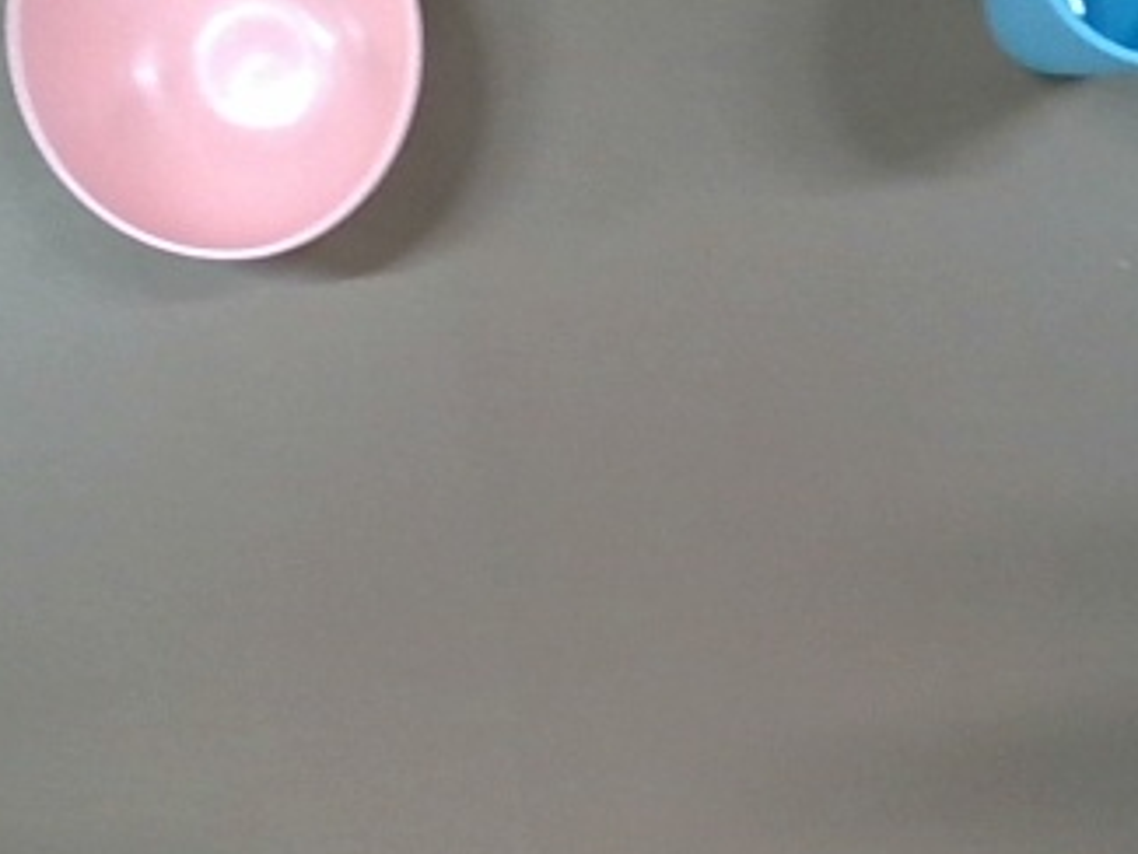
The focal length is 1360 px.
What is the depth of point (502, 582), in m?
0.53
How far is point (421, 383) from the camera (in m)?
0.51
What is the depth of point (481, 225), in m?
0.50
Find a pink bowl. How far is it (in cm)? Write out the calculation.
Pixel: (211, 1)
Opposite edges: (8, 36), (421, 36)
Apparent size = 421 − 8 = 413 px
True size ≈ 13.7 cm
Distance from the camera = focal length × true size ÷ apparent size = 1360 × 13.7 ÷ 413 = 45.1 cm
